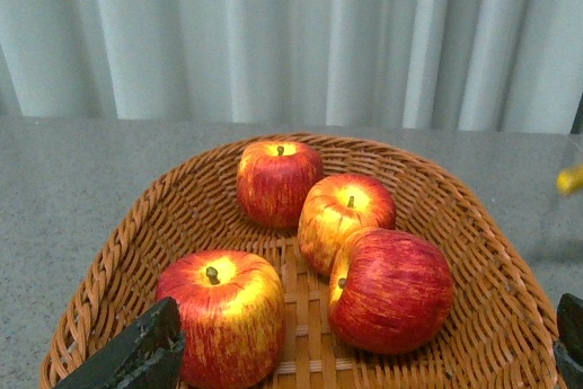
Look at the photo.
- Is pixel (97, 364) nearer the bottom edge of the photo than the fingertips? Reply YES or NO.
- YES
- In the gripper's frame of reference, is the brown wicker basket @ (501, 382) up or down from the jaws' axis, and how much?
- down by 11.0 centimetres
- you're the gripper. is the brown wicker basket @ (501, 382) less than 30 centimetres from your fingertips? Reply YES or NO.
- YES
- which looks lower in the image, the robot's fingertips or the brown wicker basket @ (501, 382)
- the brown wicker basket @ (501, 382)
